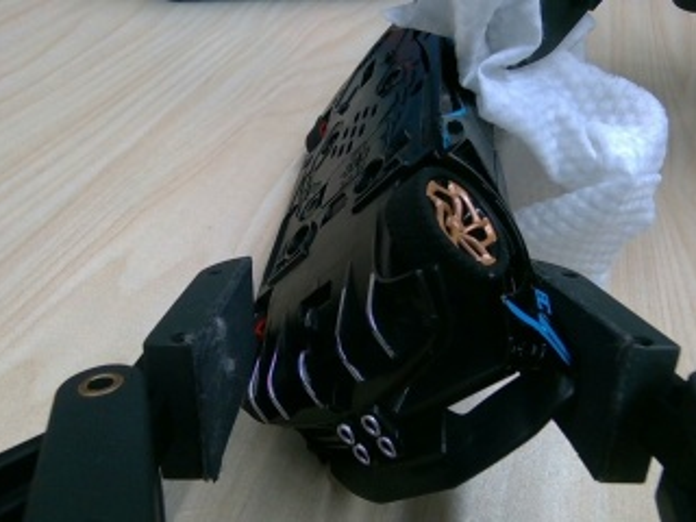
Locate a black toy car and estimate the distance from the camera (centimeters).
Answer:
(394,270), 7.2 centimeters

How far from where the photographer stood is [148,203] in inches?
6.52

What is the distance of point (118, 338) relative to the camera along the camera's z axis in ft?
0.434

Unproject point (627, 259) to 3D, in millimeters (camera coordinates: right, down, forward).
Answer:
(101, 0, 171)

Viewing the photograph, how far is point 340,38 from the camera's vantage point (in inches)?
10.03

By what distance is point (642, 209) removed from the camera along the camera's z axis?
110mm

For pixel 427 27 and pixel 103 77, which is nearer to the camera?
pixel 427 27

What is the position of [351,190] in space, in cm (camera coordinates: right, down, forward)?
(0.1, -1.4, 9.7)

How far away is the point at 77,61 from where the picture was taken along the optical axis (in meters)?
0.217

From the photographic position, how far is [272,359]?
0.089 metres

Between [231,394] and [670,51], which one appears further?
[670,51]

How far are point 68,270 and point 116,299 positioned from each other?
2.0 centimetres

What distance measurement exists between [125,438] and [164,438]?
14mm

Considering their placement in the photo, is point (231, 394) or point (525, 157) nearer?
point (231, 394)

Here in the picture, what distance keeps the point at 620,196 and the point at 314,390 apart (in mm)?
87

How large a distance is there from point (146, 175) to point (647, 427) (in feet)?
0.553

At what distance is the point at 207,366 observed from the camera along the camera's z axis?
0.229 ft

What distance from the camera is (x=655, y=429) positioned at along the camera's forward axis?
0.215 ft
